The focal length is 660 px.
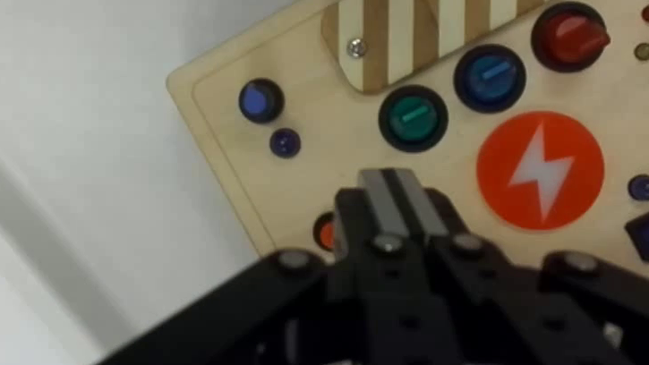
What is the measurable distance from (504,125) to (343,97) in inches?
2.12

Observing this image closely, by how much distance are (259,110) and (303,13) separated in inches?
1.50

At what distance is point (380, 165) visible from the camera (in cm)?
22.7

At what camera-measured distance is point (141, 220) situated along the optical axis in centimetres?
26.8

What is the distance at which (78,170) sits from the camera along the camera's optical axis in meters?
0.266

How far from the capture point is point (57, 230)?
267 mm

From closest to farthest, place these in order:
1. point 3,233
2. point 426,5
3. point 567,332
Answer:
point 567,332 → point 426,5 → point 3,233

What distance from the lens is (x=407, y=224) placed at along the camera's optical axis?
0.143m

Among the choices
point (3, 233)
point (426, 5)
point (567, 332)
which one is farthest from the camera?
point (3, 233)

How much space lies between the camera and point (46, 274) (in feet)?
0.824

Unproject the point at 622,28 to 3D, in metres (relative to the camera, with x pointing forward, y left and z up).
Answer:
(0.218, -0.095, 0.050)

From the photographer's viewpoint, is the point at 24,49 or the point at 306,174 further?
the point at 24,49

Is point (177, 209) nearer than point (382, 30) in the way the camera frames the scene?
No

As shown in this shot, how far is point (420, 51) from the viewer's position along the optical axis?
0.218 meters

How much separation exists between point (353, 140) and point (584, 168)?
0.249ft

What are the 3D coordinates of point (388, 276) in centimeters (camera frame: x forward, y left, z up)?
(12.1, -1.1, -1.7)

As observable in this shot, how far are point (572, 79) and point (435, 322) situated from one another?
14.7cm

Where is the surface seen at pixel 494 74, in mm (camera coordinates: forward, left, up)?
(207, -52, 34)

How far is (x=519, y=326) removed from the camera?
0.336ft

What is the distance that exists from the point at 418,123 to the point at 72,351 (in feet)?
0.511

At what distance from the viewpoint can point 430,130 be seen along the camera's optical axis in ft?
0.723

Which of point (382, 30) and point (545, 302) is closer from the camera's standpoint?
point (545, 302)

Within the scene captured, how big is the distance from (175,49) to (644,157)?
172 mm
